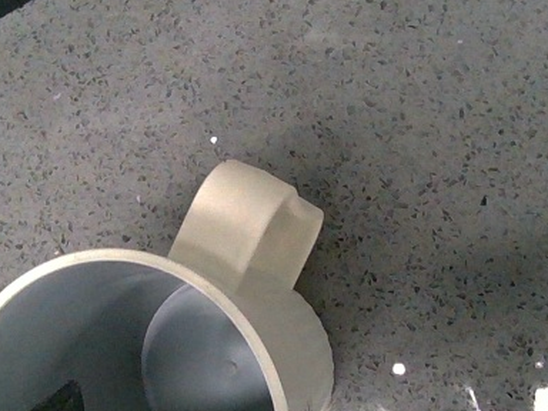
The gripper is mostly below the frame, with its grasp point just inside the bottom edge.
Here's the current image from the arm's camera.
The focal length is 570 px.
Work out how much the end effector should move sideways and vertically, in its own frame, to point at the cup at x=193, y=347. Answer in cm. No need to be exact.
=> 3 centimeters to the left, 6 centimeters down
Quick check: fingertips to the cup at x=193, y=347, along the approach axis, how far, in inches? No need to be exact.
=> 4 inches
